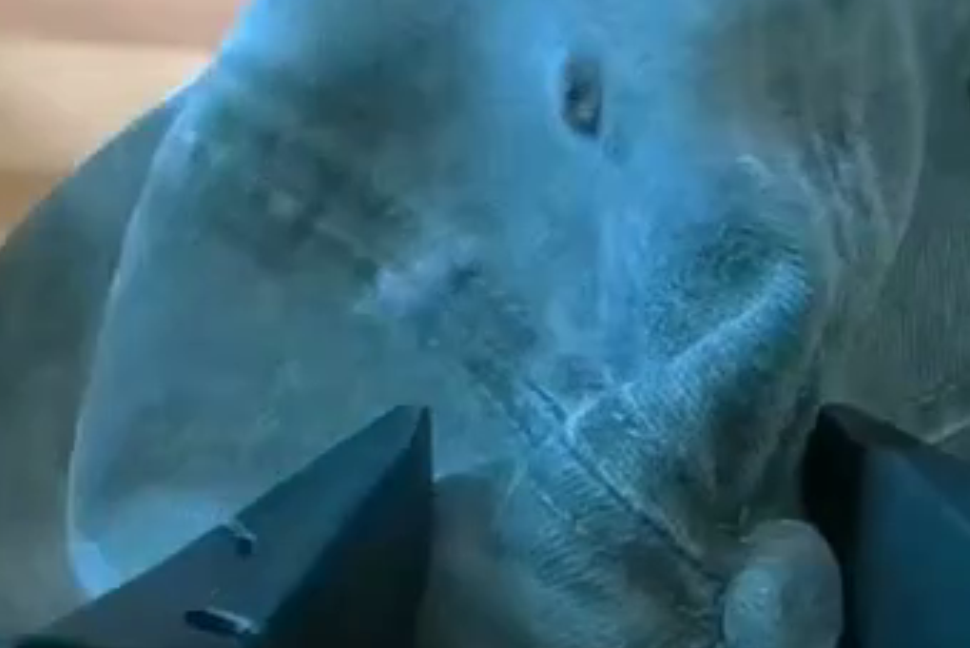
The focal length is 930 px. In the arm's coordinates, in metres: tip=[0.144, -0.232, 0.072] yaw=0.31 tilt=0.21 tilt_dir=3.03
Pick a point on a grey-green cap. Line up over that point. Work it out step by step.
Grey-green cap: pixel (703, 252)
Spot straight below the gripper: (637, 438)
Error right in the image ~ 0.007 m
Error up in the image ~ 0.025 m
Image right, in the arm's axes = (cos(yaw), sin(yaw)) = (cos(0.31), sin(0.31)) = (0.952, 0.305)
Image up, in the arm's axes = (-sin(yaw), cos(yaw)) = (-0.305, 0.952)
Move = error right * image right + error up * image up = 0.007 * (0.952, 0.305) + 0.025 * (-0.305, 0.952) = (-0.001, 0.026) m
Goal = tip + move = (0.144, -0.232) + (-0.001, 0.026) = (0.143, -0.206) m
Length of the move = sqrt((-0.001)**2 + 0.026**2) = 0.026 m
Lined up to begin with (within 0.02 m)? 0.026 >= 0.02, so no
